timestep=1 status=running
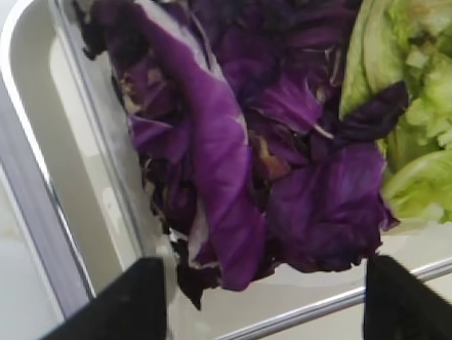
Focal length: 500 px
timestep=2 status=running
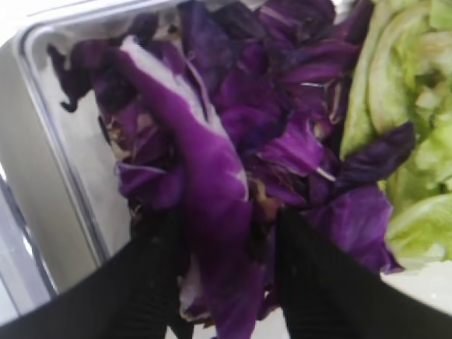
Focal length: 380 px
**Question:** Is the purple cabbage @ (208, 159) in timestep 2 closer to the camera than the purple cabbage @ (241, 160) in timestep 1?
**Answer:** yes

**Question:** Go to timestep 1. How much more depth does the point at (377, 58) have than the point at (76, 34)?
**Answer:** 3.3cm

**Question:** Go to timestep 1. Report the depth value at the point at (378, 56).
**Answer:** 19.6cm

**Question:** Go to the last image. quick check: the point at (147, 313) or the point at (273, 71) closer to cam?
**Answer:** the point at (147, 313)

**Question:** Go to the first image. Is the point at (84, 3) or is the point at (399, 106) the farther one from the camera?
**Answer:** the point at (399, 106)

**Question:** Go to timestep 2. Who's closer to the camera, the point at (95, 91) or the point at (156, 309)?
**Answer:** the point at (156, 309)

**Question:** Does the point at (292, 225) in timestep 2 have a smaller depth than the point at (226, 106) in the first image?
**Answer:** yes

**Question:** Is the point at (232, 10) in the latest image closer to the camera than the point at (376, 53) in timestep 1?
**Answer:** yes

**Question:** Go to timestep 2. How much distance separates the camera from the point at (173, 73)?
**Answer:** 10.6cm

